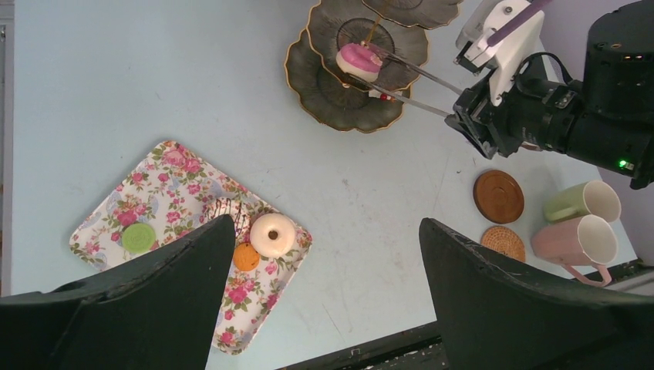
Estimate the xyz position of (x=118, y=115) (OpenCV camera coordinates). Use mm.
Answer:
(-347, -116, 540)

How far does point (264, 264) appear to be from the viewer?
0.522m

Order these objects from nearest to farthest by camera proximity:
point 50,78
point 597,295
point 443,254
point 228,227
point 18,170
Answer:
point 597,295 < point 443,254 < point 228,227 < point 18,170 < point 50,78

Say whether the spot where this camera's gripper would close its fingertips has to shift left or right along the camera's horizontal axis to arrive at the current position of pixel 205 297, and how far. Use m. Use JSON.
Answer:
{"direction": "left", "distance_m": 0.041}

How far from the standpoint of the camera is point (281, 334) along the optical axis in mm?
501

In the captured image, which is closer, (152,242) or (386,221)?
(152,242)

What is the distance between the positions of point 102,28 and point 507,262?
725mm

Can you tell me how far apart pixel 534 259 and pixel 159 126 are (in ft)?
2.395

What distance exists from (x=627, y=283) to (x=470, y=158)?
41.5 centimetres

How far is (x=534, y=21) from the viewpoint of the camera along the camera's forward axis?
0.250 meters

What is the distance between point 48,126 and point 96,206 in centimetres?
15.1

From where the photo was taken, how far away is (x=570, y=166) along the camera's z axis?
0.733 m

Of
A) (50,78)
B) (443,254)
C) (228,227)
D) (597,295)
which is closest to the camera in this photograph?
(597,295)

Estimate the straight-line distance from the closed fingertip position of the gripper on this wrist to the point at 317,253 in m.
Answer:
0.412

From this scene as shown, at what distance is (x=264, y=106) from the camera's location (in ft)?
1.980

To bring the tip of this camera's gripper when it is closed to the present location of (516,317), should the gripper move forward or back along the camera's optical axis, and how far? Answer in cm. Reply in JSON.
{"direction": "back", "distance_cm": 7.8}

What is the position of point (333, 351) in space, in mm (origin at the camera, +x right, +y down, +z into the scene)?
(7, 256, 512)

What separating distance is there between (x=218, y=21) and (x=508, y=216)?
2.231 ft

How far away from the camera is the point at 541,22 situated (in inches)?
10.06

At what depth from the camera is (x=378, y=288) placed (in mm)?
556

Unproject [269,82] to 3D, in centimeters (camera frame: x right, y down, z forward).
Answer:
(-11.2, -19.3, 62.0)

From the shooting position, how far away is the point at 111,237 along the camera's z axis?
0.483 m

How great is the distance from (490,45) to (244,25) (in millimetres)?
532

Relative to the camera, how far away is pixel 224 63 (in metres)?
0.610

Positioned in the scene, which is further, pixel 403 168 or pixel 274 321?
pixel 403 168

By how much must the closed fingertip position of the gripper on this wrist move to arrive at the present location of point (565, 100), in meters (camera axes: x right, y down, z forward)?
(0.194, -0.087, 0.116)

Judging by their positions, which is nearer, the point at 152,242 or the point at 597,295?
the point at 597,295
